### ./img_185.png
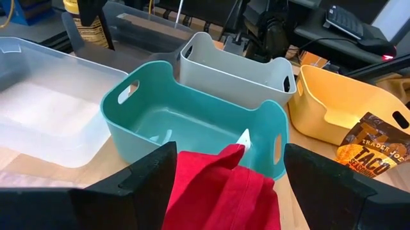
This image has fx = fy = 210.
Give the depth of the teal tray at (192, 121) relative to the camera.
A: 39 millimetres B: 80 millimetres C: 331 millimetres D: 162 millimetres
C
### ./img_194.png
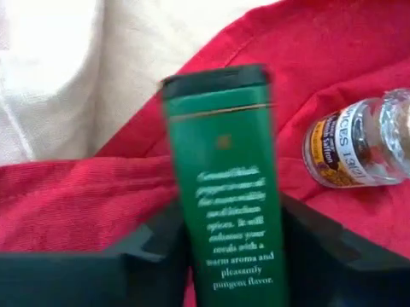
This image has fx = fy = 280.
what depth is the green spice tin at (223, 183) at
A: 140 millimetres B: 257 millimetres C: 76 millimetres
C
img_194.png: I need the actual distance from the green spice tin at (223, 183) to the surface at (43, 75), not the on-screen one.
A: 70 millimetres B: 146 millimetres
A
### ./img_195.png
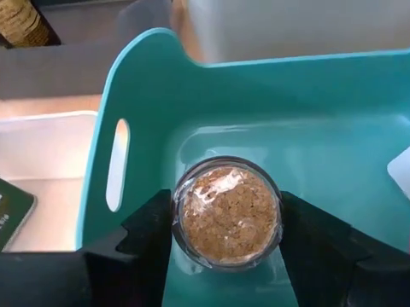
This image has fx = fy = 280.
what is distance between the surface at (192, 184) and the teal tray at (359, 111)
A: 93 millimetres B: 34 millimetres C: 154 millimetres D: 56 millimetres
C
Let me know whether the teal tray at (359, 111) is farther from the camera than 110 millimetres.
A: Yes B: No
A
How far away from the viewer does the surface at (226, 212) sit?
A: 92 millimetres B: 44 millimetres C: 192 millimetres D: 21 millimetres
A
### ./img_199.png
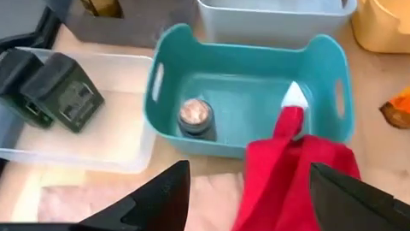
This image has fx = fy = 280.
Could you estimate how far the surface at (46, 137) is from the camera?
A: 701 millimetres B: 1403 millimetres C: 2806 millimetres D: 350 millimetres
D
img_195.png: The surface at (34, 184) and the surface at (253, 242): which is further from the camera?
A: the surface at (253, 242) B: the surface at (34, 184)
B
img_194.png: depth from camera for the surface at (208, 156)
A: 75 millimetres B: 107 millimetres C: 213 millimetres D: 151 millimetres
A
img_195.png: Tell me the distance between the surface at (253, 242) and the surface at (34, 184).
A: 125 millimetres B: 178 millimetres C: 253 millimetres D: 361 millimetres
B
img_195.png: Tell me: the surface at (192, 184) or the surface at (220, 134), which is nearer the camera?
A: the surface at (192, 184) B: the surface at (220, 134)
A
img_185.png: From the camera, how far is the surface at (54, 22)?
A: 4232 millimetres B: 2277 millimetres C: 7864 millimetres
B
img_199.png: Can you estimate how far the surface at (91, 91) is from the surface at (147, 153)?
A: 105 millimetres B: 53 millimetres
A
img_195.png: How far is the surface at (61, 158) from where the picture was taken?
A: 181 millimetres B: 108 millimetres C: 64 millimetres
A
